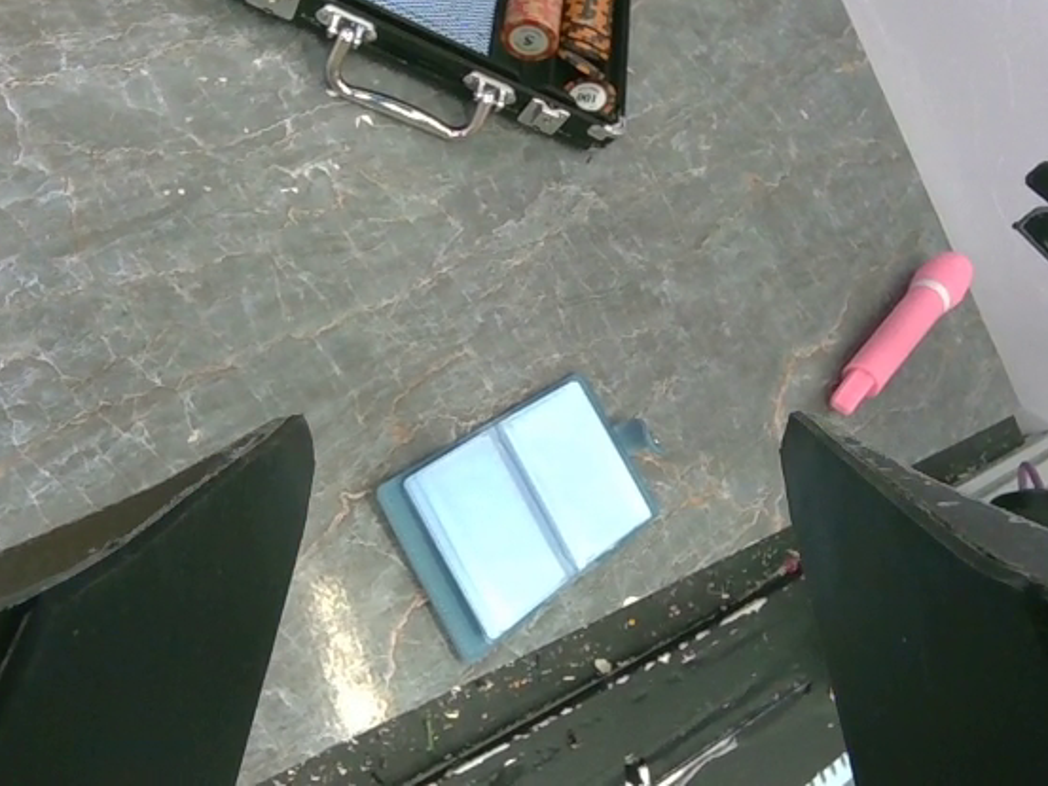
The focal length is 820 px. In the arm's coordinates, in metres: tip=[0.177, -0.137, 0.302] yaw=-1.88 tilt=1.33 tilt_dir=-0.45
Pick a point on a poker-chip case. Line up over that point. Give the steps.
Poker-chip case: at (512, 86)
Going straight down, the gripper lands at: (237, 591)
Gap right in the picture: about 0.115 m
Gap up in the picture: about 0.313 m
Picture right, in the arm's axes = (cos(yaw), sin(yaw)) = (cos(-1.88), sin(-1.88)) = (-0.304, -0.953)
Picture up, in the arm's axes = (-sin(yaw), cos(yaw)) = (0.953, -0.304)
Move = gap right * picture right + gap up * picture up = 0.115 * (-0.304, -0.953) + 0.313 * (0.953, -0.304) = (0.263, -0.205) m
Goal = tip + move = (0.177, -0.137) + (0.263, -0.205) = (0.440, -0.342) m
Length of the move = sqrt(0.263^2 + (-0.205)^2) = 0.333 m
Lined up already (within 0.02 m)? 0.333 >= 0.02, so no
